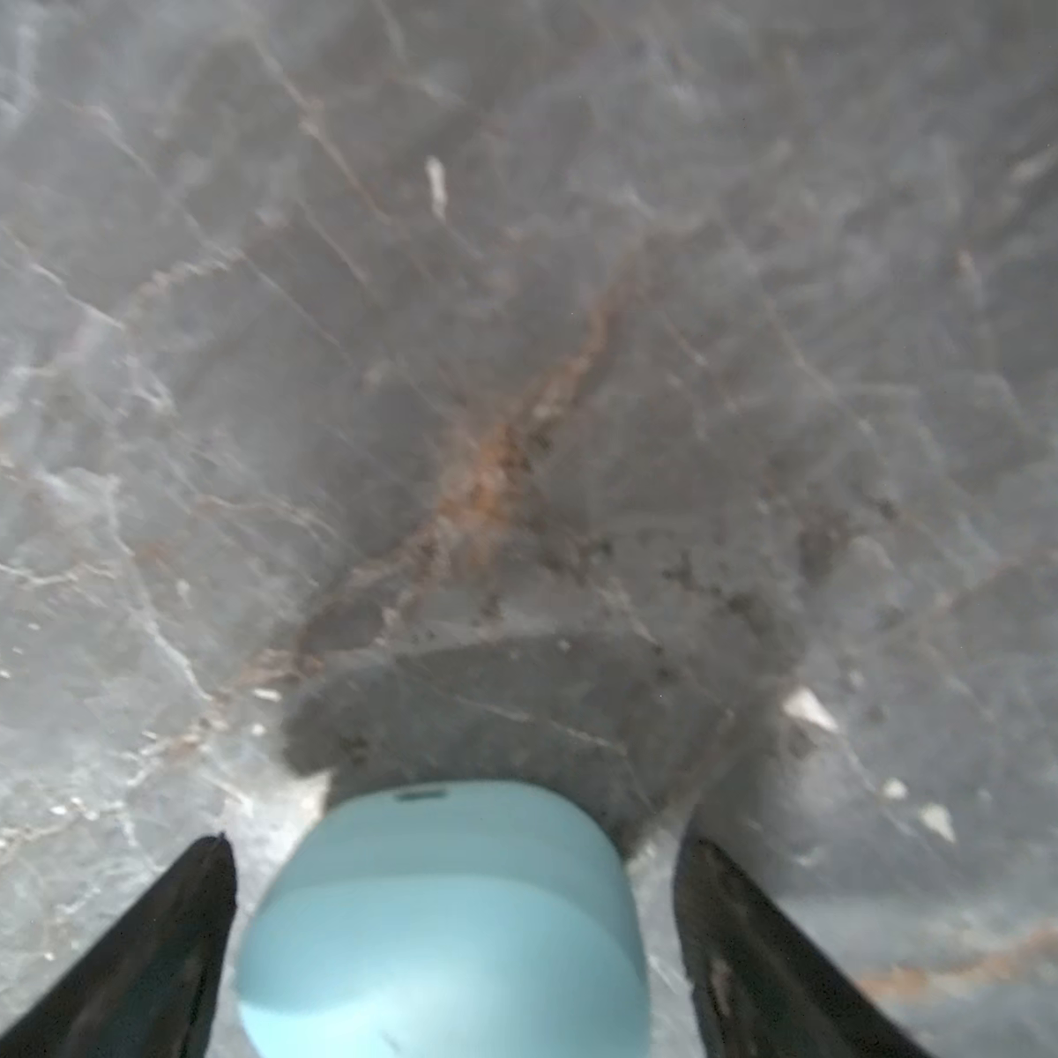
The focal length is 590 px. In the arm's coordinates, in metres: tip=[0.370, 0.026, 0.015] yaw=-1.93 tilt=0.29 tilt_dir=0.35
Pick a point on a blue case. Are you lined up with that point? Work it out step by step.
Blue case: pixel (440, 915)
Going straight down, the gripper lands at: (467, 868)
Error right in the picture ≈ 0.000 m
Error up in the picture ≈ 0.009 m (measured in the arm's xy plane; from this camera angle, the point appears below the landing spot)
Picture right, in the arm's axes = (cos(yaw), sin(yaw)) = (cos(-1.93), sin(-1.93)) = (-0.352, -0.936)
Picture up, in the arm's axes = (-sin(yaw), cos(yaw)) = (0.936, -0.352)
Move = error right * picture right + error up * picture up = 0.000 * (-0.352, -0.936) + 0.009 * (0.936, -0.352) = (0.008, -0.003) m
New position = tip + move = (0.370, 0.026) + (0.008, -0.003) = (0.378, 0.023) m
Distance to move = sqrt(0.008^2 + (-0.003)^2) = 0.009 m
Lined up (within 0.02 m)? 0.009 < 0.02, so yes
